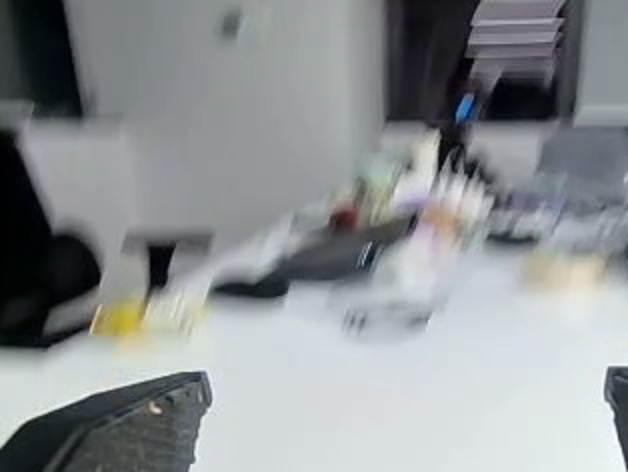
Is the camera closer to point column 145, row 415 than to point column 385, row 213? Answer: Yep
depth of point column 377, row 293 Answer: 813mm
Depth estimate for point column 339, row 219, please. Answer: 1206mm
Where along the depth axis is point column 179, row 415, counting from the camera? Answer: 88mm
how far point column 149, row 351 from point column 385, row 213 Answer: 616mm
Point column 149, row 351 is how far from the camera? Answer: 607mm
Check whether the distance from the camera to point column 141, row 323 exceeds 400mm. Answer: Yep
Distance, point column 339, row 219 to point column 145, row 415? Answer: 1130mm
